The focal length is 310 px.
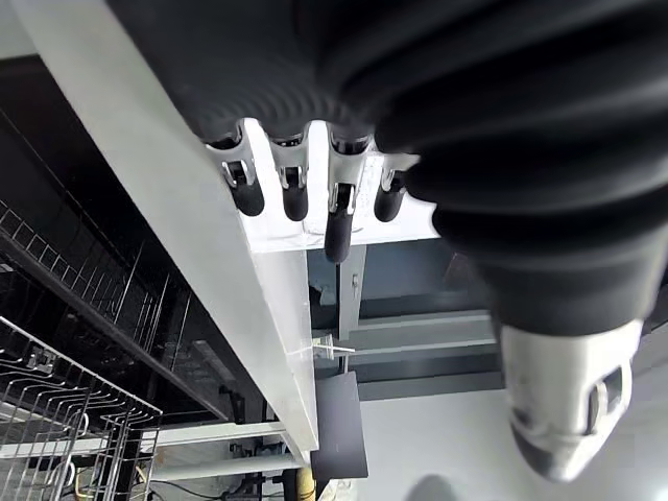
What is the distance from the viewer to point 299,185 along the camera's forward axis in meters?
0.140

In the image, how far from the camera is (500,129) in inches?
1.99

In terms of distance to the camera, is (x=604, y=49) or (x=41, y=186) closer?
(x=604, y=49)

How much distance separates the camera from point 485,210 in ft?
0.203

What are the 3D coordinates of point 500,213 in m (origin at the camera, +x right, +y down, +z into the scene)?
(0.030, -0.008, 0.060)

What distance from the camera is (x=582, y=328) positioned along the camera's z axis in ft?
0.230

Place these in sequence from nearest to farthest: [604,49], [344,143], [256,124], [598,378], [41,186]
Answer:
[604,49], [598,378], [344,143], [41,186], [256,124]

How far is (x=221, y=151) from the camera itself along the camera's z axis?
0.341 feet

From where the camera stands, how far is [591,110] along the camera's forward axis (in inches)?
1.79

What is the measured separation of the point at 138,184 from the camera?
114 mm

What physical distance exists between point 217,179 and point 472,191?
3.60 inches

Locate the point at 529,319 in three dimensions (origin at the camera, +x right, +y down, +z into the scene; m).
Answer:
(0.044, 0.015, 0.075)

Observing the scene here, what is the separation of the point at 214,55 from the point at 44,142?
13.3 centimetres

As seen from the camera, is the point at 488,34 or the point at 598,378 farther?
the point at 598,378

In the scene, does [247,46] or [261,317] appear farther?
[261,317]

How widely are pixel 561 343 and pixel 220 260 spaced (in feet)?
0.450

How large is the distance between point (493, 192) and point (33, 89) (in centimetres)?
17.3

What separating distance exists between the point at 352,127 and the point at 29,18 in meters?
0.087

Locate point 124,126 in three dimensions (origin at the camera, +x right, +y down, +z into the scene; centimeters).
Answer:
(-6.9, -4.1, 10.0)

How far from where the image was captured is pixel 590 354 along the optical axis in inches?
3.02

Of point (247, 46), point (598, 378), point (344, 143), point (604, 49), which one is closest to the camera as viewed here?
point (604, 49)

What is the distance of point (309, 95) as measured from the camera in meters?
0.071

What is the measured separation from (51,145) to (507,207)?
18.7 centimetres
